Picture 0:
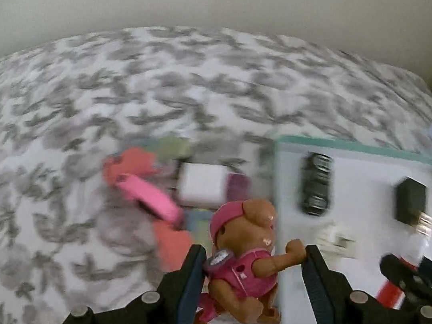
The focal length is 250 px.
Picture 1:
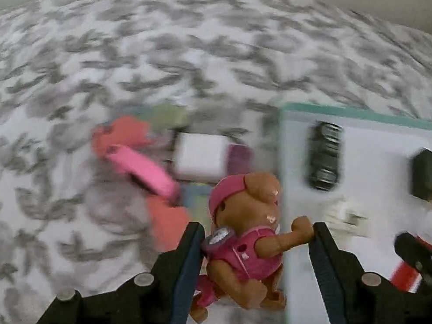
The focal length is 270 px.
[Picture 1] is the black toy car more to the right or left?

Right

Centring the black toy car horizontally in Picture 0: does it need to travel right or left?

Left

